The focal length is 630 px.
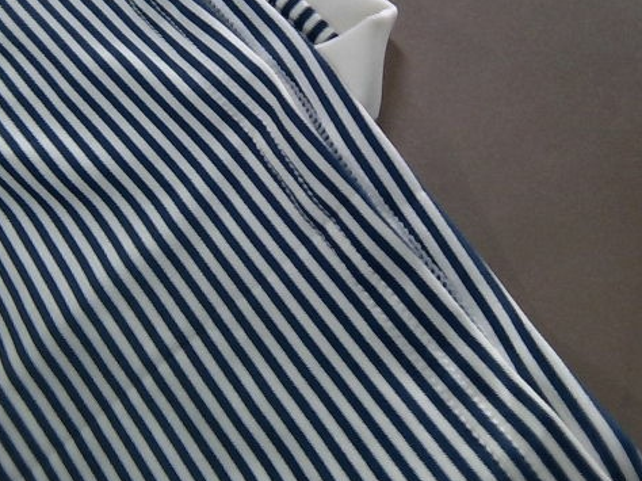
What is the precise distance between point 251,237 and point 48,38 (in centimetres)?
11.3

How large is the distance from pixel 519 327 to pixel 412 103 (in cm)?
8.1

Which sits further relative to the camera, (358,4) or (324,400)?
(358,4)

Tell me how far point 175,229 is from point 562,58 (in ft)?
0.462

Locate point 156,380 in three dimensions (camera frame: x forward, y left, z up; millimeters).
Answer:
(194, 51, -43)

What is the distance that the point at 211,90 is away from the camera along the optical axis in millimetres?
213

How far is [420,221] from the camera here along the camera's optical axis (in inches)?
7.62

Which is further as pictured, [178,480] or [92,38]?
[92,38]

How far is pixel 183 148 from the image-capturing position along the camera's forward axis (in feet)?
0.702

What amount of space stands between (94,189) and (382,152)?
0.328ft

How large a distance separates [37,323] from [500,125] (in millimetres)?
165

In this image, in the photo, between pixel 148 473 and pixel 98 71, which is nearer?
pixel 148 473

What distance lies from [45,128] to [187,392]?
109 mm

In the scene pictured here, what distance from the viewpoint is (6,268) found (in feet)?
0.694

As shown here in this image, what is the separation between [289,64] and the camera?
211 millimetres

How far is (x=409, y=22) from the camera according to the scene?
22.1cm

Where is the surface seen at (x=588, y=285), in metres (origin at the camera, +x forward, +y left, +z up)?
(0.189, -0.079, -0.013)

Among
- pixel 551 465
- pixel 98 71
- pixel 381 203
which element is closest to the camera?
pixel 551 465

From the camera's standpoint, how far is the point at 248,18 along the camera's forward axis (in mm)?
219

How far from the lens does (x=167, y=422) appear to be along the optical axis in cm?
19.1

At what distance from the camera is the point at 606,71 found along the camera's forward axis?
8.14 inches

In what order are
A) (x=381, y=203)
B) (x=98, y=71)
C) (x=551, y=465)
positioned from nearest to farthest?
(x=551, y=465), (x=381, y=203), (x=98, y=71)

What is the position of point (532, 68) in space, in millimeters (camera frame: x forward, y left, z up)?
(211, -71, 58)
